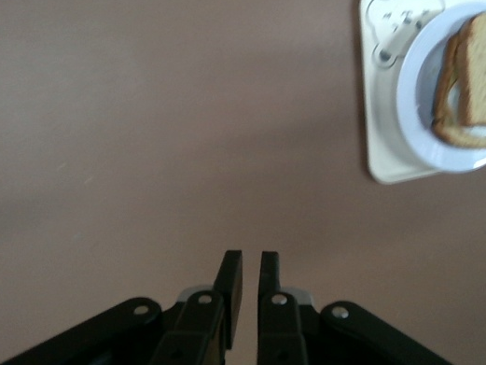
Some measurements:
Input: Along the viewing direction, how far away is the tray at <384, 159>? I need it in metres. Answer in a sentence.
Output: In this image, the depth of the tray at <384, 159> is roughly 0.505 meters.
Input: How far off are the gripper fingertips from the plate at <416, 102>? I need it in metres. Answer in a sentence.
Output: The plate at <416, 102> is located 0.399 meters from the end effector's fingertips.
Input: Is the tray at <384, 159> sitting left or right of the fingertips? Answer in a sentence.
Output: To center on the tray at <384, 159>, the arm must translate right.
Input: My hand camera: how far up or down to the tray at <384, 159> from my aim? I need it in metres. Answer in a sentence.
Output: In the gripper's frame, the tray at <384, 159> sits relative to its pointing line, up or down, at 0.018 meters up.
